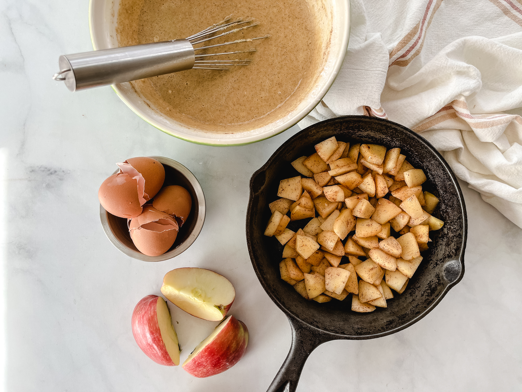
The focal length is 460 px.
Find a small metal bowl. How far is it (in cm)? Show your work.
Location: (185, 230)
Edges: (117, 248), (200, 186)
Size in pixels = sqrt((200 - 117)^2 + (248 - 186)^2) = 104 px
True size: about 10.3 cm
Distance from the camera = focal length * true size / size in pixels = 460 * 10.3 / 104 = 45.6 cm
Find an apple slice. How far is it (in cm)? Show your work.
Location: (199, 292)
Edges: (163, 279), (231, 303)
Size in pixels = sqrt((231 - 163)^2 + (303 - 279)^2) = 72 px
True size: about 7.4 cm
Distance from the camera = focal length * true size / size in pixels = 460 * 7.4 / 72 = 47.3 cm
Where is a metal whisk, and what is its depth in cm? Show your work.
Location: (151, 57)
Edges: (52, 78), (269, 35)
Size in pixels = sqrt((269 - 52)^2 + (78 - 35)^2) = 221 px
True size: about 17.6 cm
Distance from the camera = focal length * true size / size in pixels = 460 * 17.6 / 221 = 36.6 cm
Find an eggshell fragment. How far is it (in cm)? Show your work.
Location: (153, 231)
Edges: (141, 213), (166, 251)
Size in pixels = sqrt((166 - 141)^2 + (251 - 213)^2) = 45 px
True size: about 4.2 cm
Distance from the camera = focal length * true size / size in pixels = 460 * 4.2 / 45 = 42.9 cm
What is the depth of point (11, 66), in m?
0.506
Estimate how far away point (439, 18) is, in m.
0.476
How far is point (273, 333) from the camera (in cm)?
50.2
